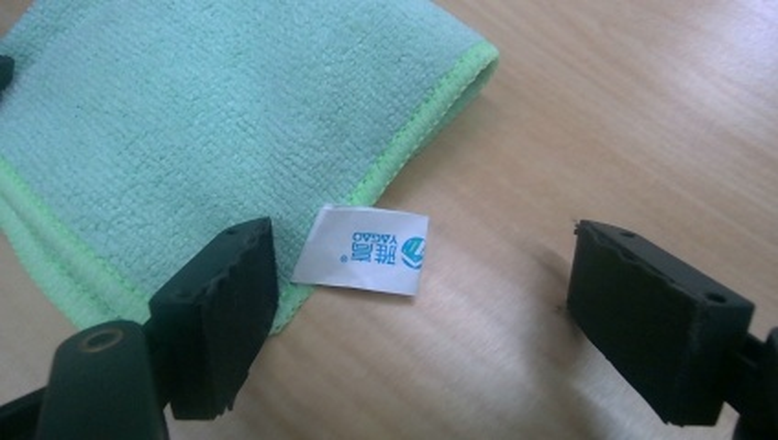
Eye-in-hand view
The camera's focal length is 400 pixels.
**If the robot picked up the towel @ (204, 114), would it need to carry it left or right to reach the white care tag @ (364, 250)?**
right

**Quick check: is the white care tag @ (364, 250) too wide for fingers that open to 10 millimetres? Return a boolean.**
True

**Which way, up or down in the image, would the towel @ (204, 114) have to slide to end up at the white care tag @ (364, 250)?**
down

